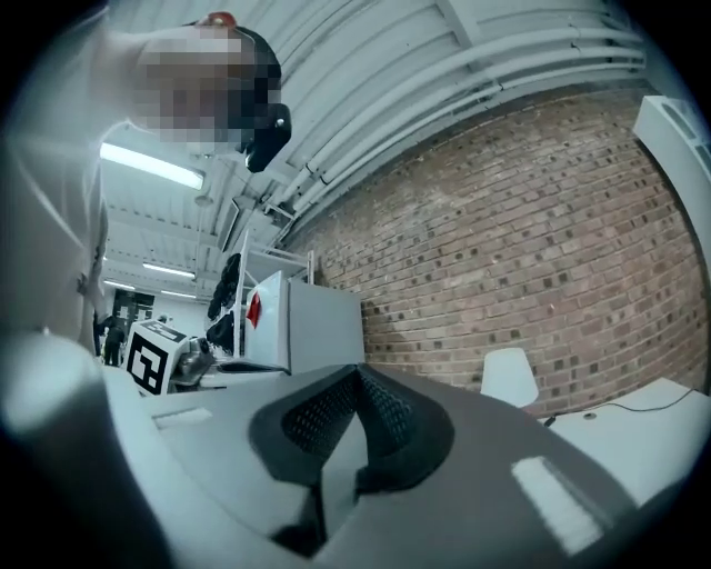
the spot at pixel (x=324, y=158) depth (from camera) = 109.7 cm
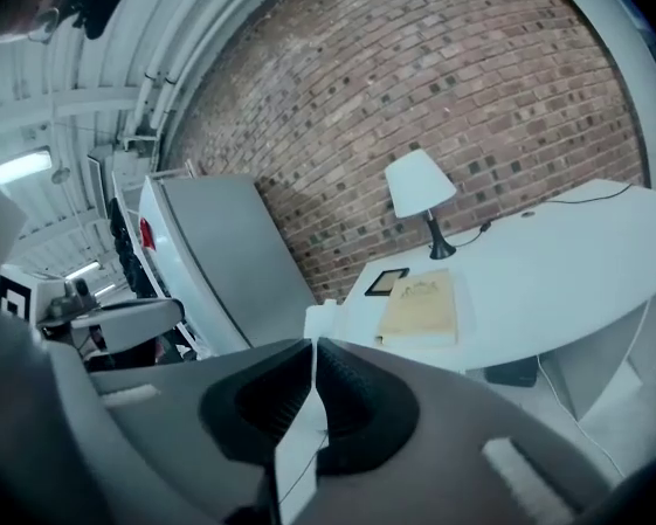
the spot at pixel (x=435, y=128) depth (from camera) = 53.0 cm
